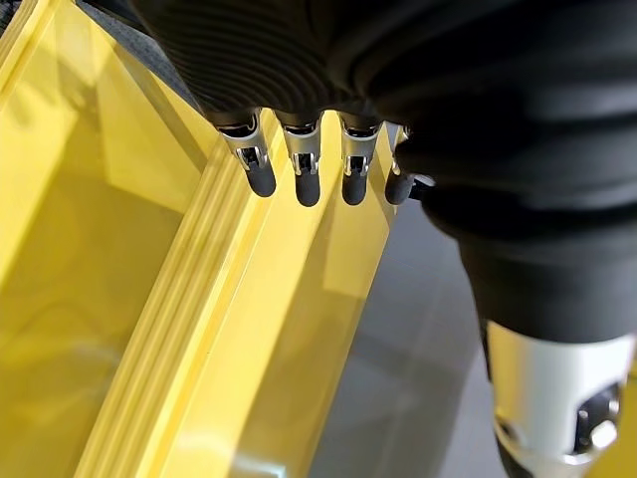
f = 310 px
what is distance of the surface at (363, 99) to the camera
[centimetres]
Close to 7.3 centimeters.
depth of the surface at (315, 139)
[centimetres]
13.6 centimeters from the camera.
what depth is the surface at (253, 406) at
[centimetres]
That's 28.0 centimeters.
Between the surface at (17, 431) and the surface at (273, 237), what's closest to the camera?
The surface at (273, 237).
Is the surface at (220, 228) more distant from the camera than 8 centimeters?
Yes
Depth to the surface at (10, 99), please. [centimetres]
Close to 35.1 centimeters.
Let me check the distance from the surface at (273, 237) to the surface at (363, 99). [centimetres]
My estimate is 16.7 centimeters.
